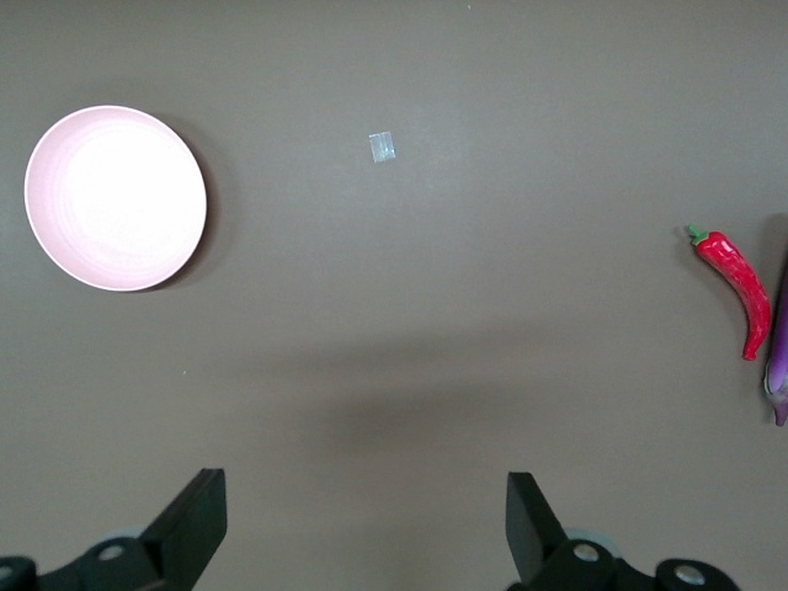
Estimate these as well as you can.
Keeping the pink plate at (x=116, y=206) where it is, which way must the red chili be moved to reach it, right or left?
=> left
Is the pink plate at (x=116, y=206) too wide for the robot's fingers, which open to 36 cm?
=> no
